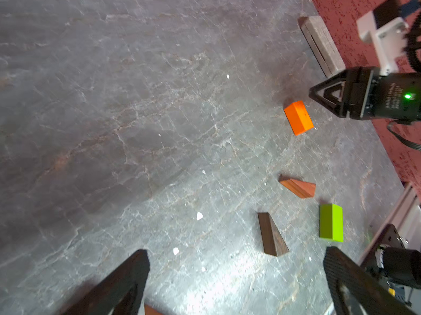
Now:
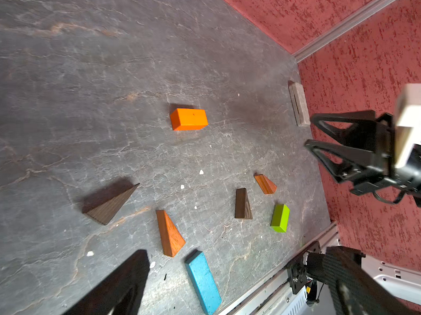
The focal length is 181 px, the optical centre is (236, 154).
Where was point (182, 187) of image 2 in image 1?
[175, 251]
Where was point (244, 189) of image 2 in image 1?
[267, 212]
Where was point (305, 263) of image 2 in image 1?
[380, 265]
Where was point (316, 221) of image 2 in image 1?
[383, 197]
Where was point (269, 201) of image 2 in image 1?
[310, 204]
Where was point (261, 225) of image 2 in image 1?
[306, 242]
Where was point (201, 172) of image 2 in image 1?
[199, 216]
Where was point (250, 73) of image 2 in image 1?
[238, 35]
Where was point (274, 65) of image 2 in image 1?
[271, 7]
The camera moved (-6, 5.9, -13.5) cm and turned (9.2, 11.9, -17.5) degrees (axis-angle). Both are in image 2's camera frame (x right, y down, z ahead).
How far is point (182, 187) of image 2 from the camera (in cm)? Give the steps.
In image 1: (175, 251)
Lens distortion: small, but non-square pixels can throw off triangulation
Estimated depth ~ 32.0 cm
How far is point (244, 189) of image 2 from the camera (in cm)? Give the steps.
In image 1: (267, 212)
Lens distortion: small
Without the rotation = (267, 212) rotated by (-9.2, -11.9, 17.5) degrees = (206, 247)
Parallax in y = 247 - 189 = 58 px
Pixels from centre = 247 - 154 = 93 px
Depth = (focal length * move down - pixels from centre * move ahead) / parallax = (181 * 5.9 - 93 * (-13.5)) / 58 = (1067.9 - (-1255.5)) / 58 = 2323.4 / 58 = 40.1 cm
